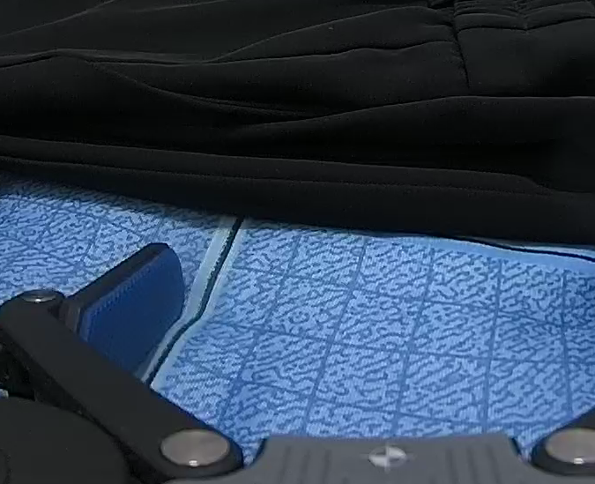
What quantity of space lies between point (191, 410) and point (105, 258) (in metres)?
0.054

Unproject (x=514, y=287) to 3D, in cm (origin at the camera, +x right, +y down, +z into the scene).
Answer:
(5.0, 1.2, 14.8)

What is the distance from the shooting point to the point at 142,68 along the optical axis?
7.13 inches

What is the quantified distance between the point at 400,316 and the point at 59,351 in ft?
0.275

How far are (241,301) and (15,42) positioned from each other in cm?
12.9

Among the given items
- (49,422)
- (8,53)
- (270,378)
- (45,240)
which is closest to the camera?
(49,422)

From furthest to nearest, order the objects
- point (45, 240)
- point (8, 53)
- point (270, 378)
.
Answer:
1. point (8, 53)
2. point (45, 240)
3. point (270, 378)

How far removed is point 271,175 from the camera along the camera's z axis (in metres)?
0.169

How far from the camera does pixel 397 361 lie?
13.7cm

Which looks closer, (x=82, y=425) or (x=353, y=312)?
(x=82, y=425)

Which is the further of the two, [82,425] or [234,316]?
[234,316]

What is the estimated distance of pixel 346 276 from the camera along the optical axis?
0.157m

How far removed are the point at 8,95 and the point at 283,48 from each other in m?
0.086

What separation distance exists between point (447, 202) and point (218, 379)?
0.070 meters

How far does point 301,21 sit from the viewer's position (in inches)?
8.51

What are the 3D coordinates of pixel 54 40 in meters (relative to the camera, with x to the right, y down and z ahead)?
(-0.088, -0.066, 0.215)

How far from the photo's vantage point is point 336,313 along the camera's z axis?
0.487 ft

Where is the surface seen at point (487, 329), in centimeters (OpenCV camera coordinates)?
(4.1, 2.0, 14.0)

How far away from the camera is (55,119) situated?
18.3cm

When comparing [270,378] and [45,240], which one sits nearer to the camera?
[270,378]

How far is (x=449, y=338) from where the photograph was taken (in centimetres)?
14.0

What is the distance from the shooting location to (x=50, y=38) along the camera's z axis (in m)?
0.215

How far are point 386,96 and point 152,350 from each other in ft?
0.297
